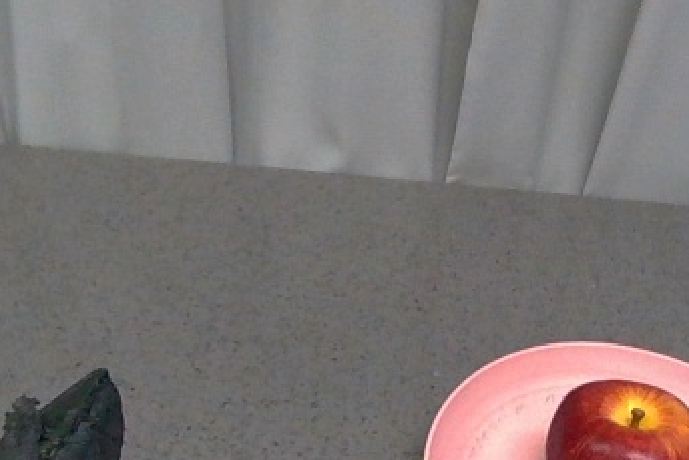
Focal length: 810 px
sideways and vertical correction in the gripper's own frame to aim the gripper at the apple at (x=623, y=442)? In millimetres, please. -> Right by 109 mm / down by 202 mm
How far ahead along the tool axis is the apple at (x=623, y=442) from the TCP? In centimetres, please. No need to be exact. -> 21 cm
